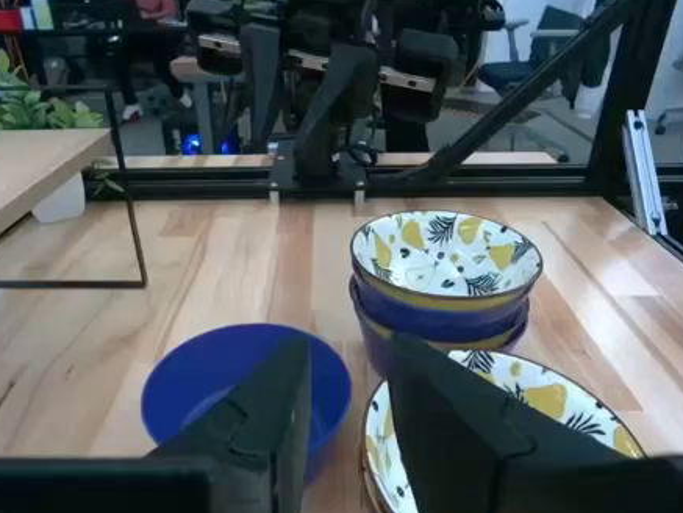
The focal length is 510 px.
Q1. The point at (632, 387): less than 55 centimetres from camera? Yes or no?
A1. Yes.

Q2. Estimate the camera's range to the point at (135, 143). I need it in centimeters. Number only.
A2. 342.4

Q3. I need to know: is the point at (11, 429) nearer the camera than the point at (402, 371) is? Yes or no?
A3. No.

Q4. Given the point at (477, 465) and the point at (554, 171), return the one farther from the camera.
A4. point at (554, 171)

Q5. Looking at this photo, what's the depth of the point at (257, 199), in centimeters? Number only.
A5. 65.8

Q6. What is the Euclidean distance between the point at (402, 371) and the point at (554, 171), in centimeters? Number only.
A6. 66.6

